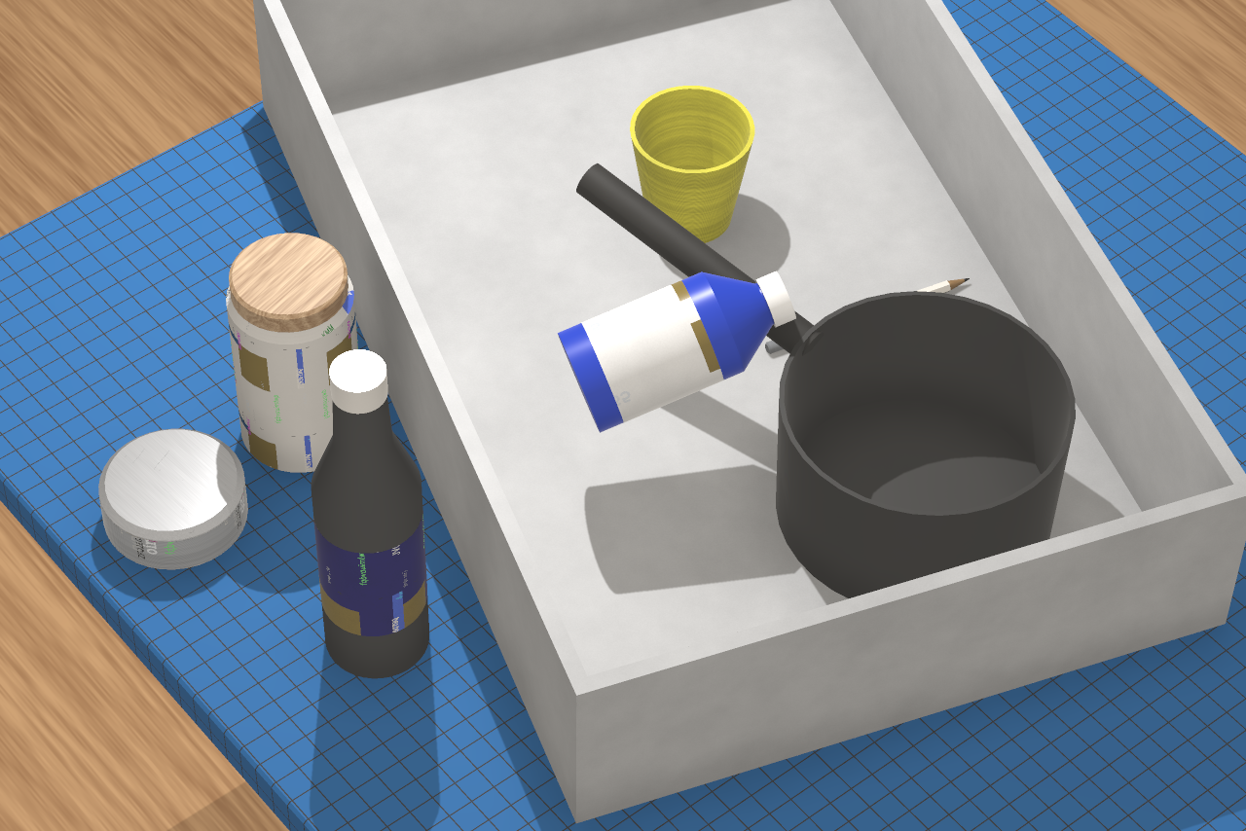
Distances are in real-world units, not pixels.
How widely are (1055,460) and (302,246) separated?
44.8 cm

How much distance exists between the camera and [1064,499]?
78.57 inches

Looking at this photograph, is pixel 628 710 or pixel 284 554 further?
pixel 284 554

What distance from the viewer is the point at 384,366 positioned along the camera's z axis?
175.4 centimetres

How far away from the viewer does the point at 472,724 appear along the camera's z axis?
188.8cm

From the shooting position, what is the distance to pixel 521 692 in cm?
189.6

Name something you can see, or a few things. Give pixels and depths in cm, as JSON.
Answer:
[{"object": "can", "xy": [173, 498], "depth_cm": 194.7}, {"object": "bottle", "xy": [672, 343], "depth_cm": 191.1}]

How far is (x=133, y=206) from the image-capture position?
214.8 cm

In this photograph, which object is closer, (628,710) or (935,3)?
(628,710)

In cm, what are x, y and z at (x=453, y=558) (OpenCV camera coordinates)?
(-10.0, 8.4, 196.5)

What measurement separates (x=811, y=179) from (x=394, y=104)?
11.02 inches

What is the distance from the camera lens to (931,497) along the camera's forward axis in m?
1.990

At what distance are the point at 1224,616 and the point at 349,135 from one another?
0.655m

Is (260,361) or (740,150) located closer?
(260,361)

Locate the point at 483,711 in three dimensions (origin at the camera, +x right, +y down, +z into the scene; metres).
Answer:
(-0.079, 0.167, 1.894)

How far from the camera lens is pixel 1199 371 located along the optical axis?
2067 mm

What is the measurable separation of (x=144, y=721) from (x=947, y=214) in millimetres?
902

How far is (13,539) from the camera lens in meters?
2.832
